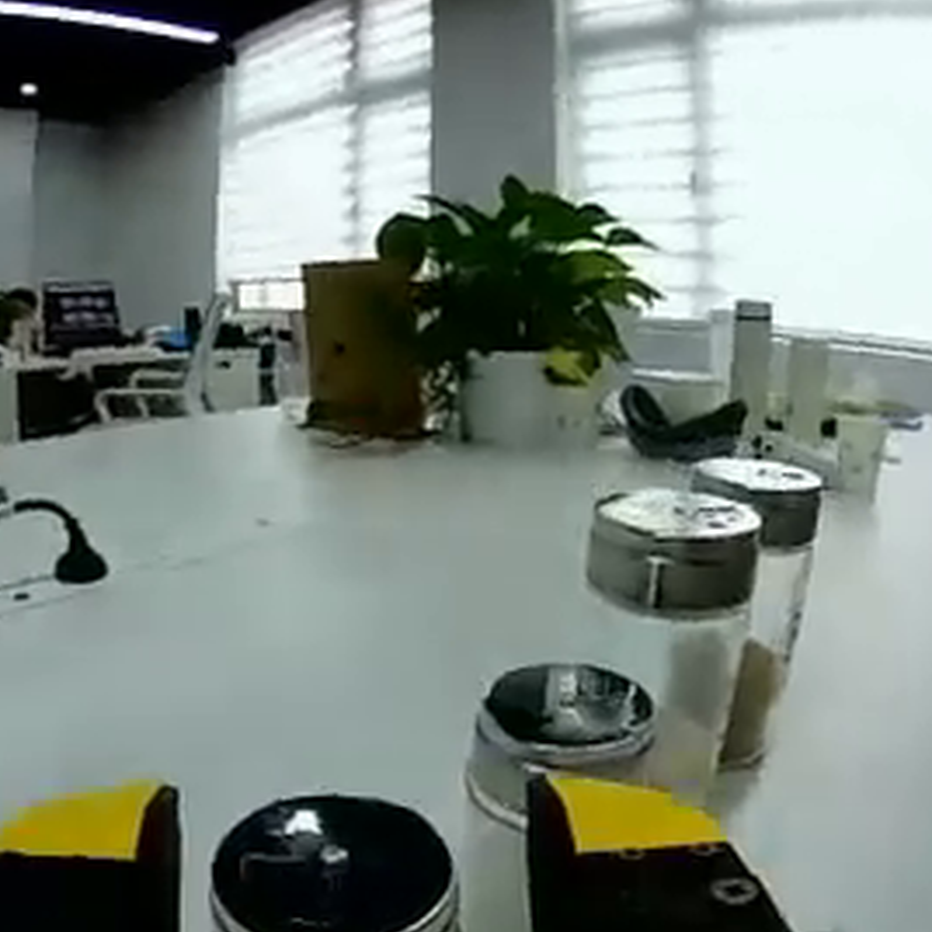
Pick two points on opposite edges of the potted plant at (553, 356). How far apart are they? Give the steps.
True size ≈ 33.3 cm
Edge pixels: (497, 205), (584, 440)
Apparent size = sqrt((584 - 497)^2 + (440 - 205)^2) = 251 px
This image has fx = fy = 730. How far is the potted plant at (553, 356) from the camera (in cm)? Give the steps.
Depth = focal length * true size / apparent size = 730 * 33.3 / 251 = 96.8 cm
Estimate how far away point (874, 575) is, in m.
0.46
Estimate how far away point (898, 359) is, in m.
1.77
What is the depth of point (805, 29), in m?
1.77
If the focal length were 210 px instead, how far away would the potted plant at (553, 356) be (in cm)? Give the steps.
Depth = focal length * true size / apparent size = 210 * 33.3 / 251 = 27.9 cm
